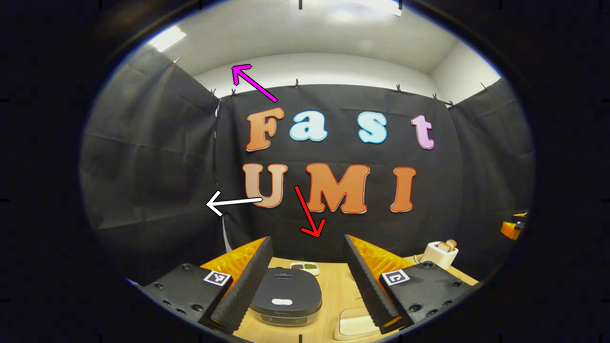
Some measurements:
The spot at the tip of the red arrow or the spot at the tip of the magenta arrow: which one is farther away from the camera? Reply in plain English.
The spot at the tip of the magenta arrow is further away.
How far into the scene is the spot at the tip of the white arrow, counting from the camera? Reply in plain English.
It's roughly 88.5 centimeters from the lens.
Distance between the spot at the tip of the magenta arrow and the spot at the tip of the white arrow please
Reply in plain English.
Best guess: 149.9 centimeters.
